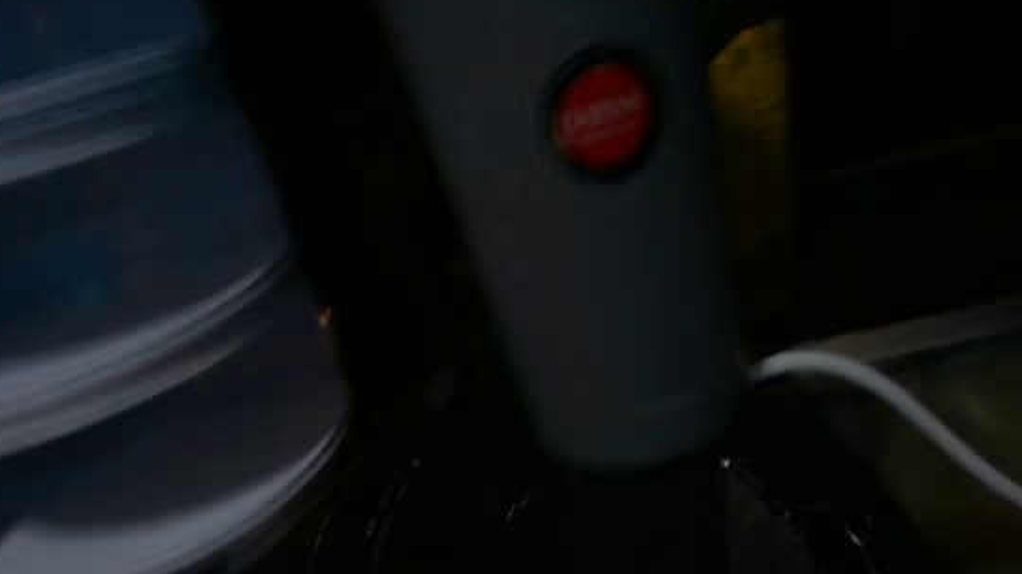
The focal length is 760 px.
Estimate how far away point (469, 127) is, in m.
0.290
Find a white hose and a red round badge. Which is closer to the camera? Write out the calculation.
White hose: pixel (800, 362), depth ≈ 40.3 cm
Red round badge: pixel (603, 111), depth ≈ 27.7 cm
Compare the depths: 27.7 < 40.3
Closer to the camera: red round badge
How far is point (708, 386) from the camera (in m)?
0.350
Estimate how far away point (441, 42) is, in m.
0.277
